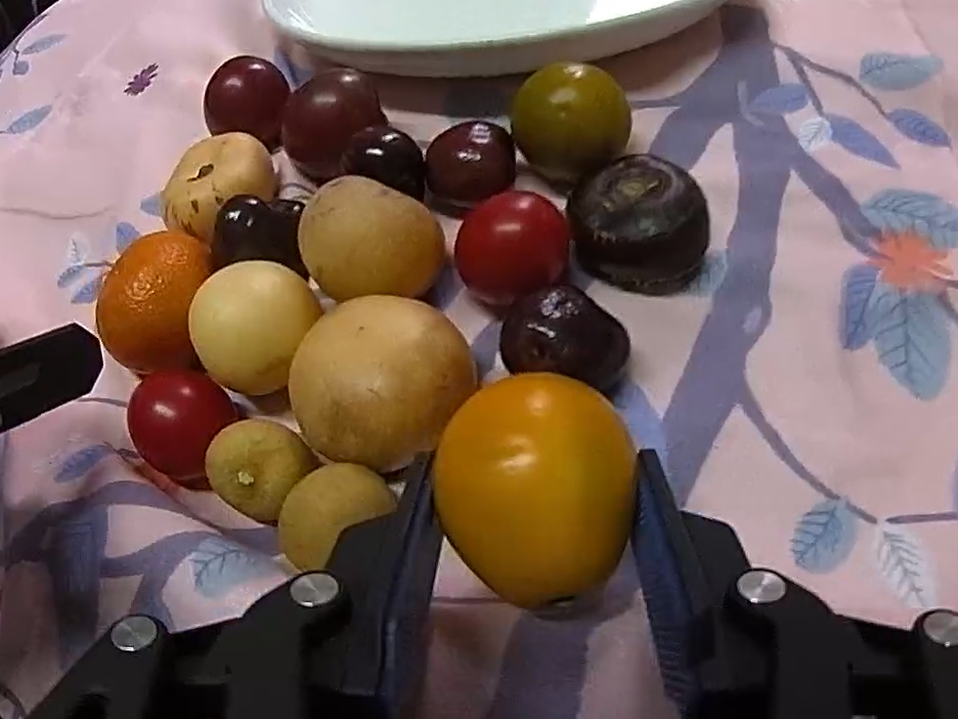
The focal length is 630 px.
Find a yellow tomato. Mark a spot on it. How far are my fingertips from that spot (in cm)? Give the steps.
Where the fingertips would meet: pixel (546, 485), depth: about 12.9 cm
Yellow tomato: pixel (534, 485), depth: about 9.7 cm
Forward = object depth - fingertip depth = 9.7 - 12.9 = -3.2 cm
Right of the fingertips: about -0.2 cm
Down from the fingertips: about -0.9 cm
Total distance = sqrt(forward^2 + right^2 + down^2) = sqrt((-3.2)^2 + (-0.2)^2 + (-0.9)^2) = 3.3 cm
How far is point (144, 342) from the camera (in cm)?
15.6
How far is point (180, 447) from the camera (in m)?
0.143
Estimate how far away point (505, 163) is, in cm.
19.5
